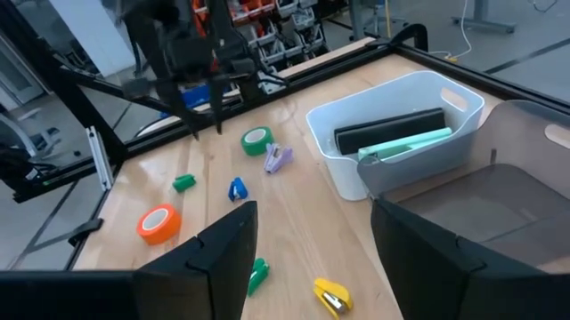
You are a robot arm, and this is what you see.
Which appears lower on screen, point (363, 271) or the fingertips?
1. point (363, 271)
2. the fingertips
1
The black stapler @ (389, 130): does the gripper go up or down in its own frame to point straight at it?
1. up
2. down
2
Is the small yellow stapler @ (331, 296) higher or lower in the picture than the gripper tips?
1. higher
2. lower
2
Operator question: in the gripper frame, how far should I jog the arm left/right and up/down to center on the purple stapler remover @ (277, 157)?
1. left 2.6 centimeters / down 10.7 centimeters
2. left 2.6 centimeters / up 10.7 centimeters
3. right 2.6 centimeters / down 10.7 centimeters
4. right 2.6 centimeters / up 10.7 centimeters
1
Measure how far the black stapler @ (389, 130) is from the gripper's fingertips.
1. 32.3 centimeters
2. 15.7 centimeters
1
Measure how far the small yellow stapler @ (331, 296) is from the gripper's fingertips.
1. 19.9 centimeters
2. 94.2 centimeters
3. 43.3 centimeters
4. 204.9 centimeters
1
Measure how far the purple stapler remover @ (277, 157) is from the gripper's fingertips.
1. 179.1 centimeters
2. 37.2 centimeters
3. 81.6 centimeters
2
